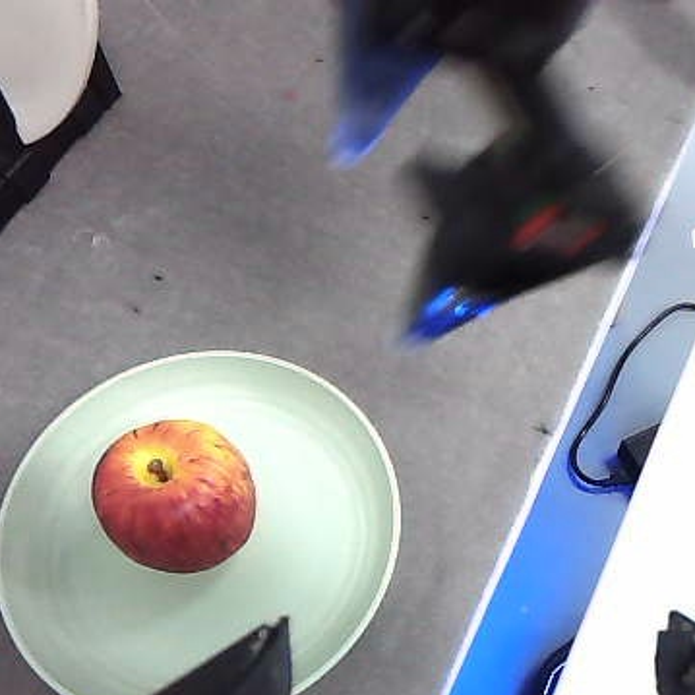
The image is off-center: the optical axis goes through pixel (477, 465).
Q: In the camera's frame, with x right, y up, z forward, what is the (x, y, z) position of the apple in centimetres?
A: (-13.3, -0.8, 38.5)
